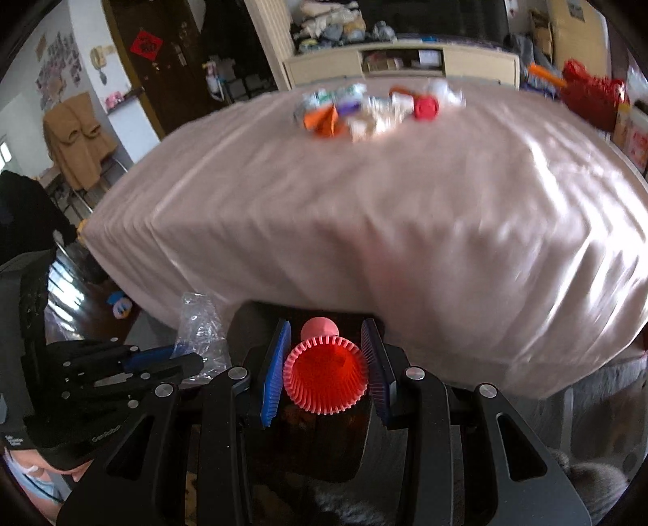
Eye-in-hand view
1. what's the gap in depth from the red ribbed cone near (326, 378) to the dark bin near (308, 437)
[cm] Just the number.
9.5
2. whats closer to the camera the table near (365, 227) or the point at (237, 281)
table near (365, 227)
3. Measure how far the point at (408, 329) and the dark bin near (308, 437) are from each other. [cm] Just the number.
14.8
